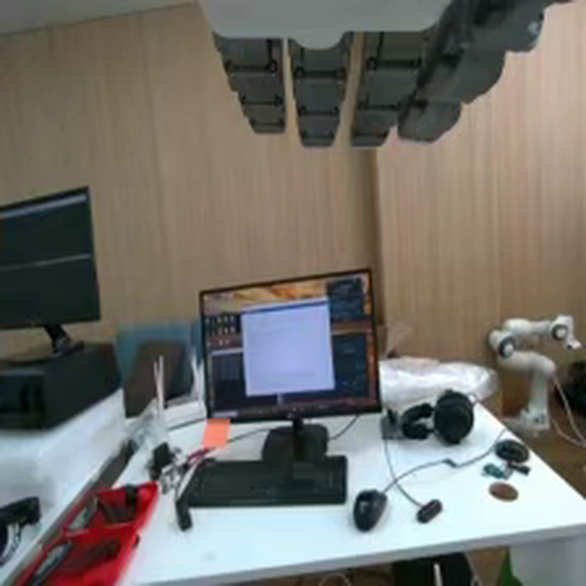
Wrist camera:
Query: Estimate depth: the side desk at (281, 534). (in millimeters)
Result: 792
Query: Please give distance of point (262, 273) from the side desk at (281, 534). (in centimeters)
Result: 191.9
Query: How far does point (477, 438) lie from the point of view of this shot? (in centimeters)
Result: 101.5
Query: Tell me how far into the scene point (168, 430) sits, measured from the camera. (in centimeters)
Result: 132.3
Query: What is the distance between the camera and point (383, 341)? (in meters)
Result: 2.163
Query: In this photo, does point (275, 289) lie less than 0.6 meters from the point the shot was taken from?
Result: no
